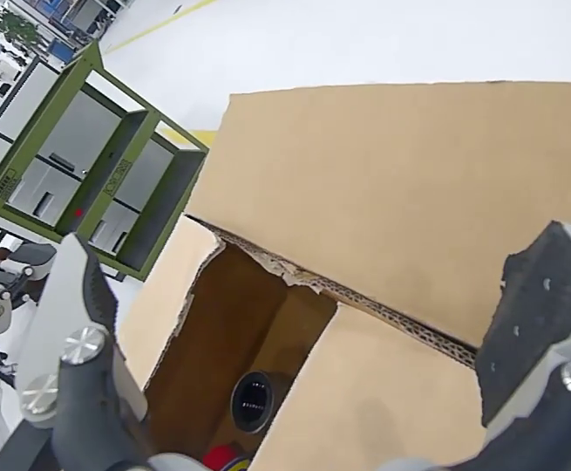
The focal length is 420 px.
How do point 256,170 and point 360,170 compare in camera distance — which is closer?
point 360,170

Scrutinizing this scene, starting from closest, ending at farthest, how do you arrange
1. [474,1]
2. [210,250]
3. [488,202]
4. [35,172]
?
[488,202], [210,250], [474,1], [35,172]

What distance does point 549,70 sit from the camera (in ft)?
3.437

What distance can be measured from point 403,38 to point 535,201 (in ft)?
5.332

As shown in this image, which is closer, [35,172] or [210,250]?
[210,250]

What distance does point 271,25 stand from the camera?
253.6cm

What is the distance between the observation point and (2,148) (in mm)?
1772

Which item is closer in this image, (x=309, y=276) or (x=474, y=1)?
(x=309, y=276)

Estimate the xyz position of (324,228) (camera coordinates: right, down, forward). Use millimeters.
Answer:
(20, -3, 244)

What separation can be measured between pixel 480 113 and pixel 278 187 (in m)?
0.144

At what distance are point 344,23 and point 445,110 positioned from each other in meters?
1.970

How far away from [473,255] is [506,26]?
1373 millimetres

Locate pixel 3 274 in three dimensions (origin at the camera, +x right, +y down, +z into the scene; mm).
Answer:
(-315, 44, 468)

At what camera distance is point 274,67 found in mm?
2251

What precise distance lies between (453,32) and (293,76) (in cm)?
87.4

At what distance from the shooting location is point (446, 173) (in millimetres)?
195

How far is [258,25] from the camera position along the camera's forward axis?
268.2 cm

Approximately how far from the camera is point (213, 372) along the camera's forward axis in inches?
16.51

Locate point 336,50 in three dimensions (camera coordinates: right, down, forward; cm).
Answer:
(21.7, -84.5, 186.9)

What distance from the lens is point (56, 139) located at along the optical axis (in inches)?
72.77

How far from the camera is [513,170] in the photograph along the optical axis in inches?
6.72

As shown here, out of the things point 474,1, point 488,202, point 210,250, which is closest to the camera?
point 488,202

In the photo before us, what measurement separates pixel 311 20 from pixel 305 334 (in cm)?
214.7
